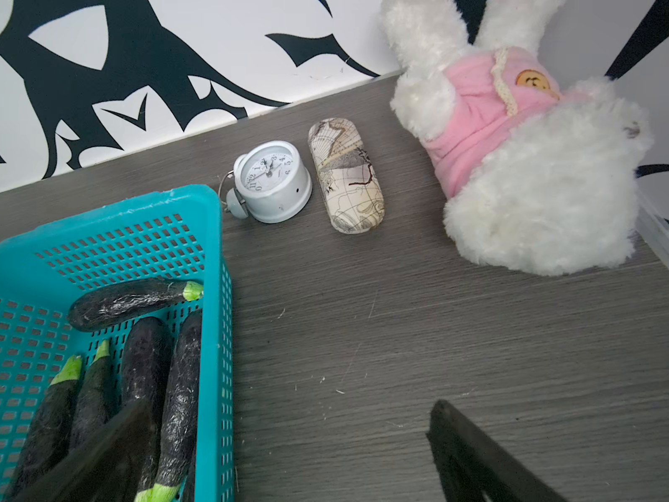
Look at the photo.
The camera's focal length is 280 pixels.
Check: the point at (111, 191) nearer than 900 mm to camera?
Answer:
Yes
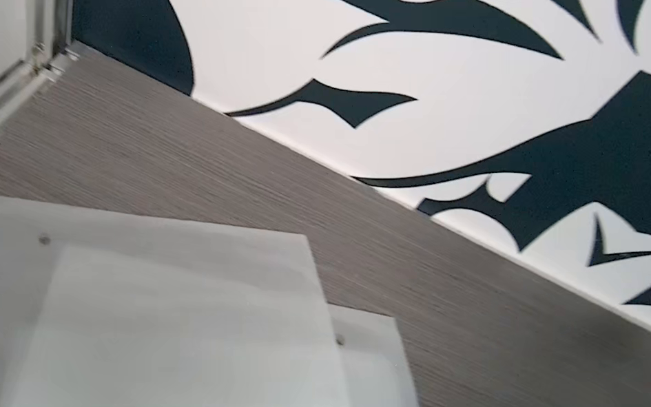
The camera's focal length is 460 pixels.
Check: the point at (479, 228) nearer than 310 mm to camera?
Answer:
No
